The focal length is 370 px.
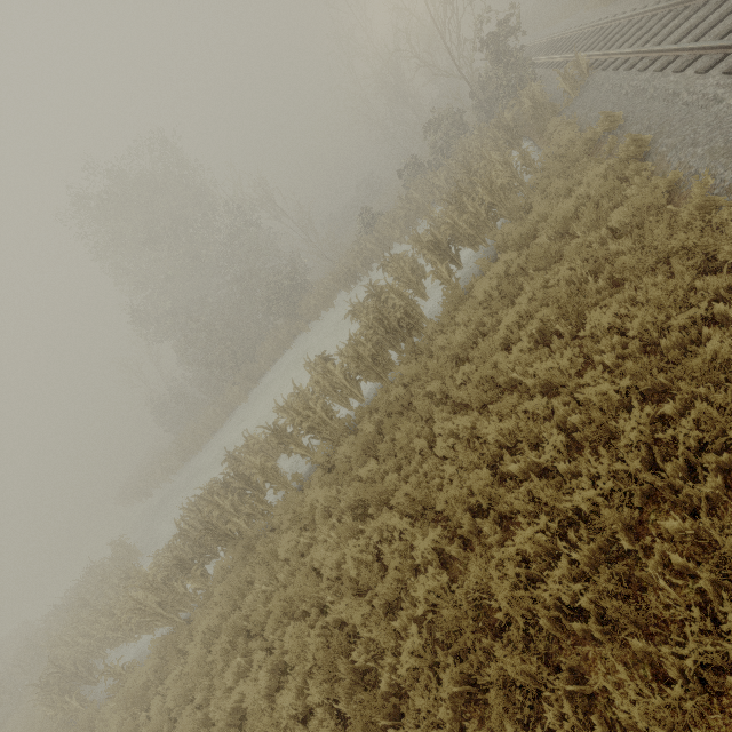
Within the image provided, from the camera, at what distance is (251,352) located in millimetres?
32000

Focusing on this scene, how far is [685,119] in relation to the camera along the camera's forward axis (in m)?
7.40

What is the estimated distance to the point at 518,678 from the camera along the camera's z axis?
367 cm

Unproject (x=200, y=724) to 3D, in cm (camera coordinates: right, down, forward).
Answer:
(-326, 707, 722)

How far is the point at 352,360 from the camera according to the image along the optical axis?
1065 centimetres

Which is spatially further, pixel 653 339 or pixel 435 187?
pixel 435 187

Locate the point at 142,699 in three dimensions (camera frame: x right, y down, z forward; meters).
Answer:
(-5.85, 8.73, 9.58)

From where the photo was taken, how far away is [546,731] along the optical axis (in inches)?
142

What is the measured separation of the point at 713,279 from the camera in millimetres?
4883

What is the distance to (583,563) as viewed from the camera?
4031 millimetres

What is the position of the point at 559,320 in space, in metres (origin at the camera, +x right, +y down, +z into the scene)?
(3.65, -0.85, 6.89)

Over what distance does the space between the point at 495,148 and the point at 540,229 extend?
757cm

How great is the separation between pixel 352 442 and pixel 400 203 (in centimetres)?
1804

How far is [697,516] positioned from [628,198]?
7332 mm

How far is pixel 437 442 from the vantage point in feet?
23.5

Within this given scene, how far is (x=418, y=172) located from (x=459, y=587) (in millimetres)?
26915

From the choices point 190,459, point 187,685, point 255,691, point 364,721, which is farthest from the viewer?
point 190,459

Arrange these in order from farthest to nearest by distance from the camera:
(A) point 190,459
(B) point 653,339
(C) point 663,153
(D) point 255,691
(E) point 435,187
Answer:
(A) point 190,459 > (E) point 435,187 > (C) point 663,153 > (D) point 255,691 > (B) point 653,339

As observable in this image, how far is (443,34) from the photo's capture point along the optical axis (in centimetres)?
1998

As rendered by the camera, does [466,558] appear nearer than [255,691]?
Yes

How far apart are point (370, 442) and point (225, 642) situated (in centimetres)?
527

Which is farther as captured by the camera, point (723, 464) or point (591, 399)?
point (591, 399)

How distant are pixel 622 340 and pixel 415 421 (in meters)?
4.40
